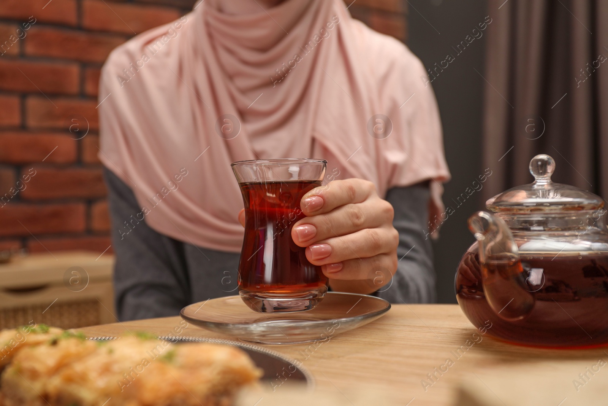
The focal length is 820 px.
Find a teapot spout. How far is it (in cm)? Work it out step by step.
Pixel: (500, 267)
Edges: (482, 211), (517, 319)
Span in pixels = sqrt((517 - 482)^2 + (319 - 211)^2) = 114 px
Real span ≈ 6.8 cm
Depth = focal length * real span / span in pixels = 820 * 6.8 / 114 = 48.9 cm
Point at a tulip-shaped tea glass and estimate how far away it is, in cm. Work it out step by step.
Pixel: (272, 235)
Edges: (275, 159), (279, 310)
Span in pixels = sqrt((279 - 275)^2 + (310 - 159)^2) = 151 px
Real span ≈ 10.2 cm
Depth = focal length * real span / span in pixels = 820 * 10.2 / 151 = 55.4 cm
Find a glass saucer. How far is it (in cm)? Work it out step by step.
Pixel: (286, 322)
Edges: (184, 319), (388, 308)
Span in pixels = sqrt((388 - 184)^2 + (319 - 308)^2) = 204 px
Real span ≈ 13.6 cm
Depth = focal length * real span / span in pixels = 820 * 13.6 / 204 = 54.7 cm
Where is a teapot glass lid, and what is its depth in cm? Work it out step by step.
Pixel: (544, 193)
Edges: (486, 203), (601, 198)
Span in pixels = sqrt((601 - 486)^2 + (203 - 198)^2) = 115 px
Real span ≈ 7.1 cm
Depth = focal length * real span / span in pixels = 820 * 7.1 / 115 = 50.6 cm
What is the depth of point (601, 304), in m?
0.48
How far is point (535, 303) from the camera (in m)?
0.49
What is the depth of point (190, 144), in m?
0.93
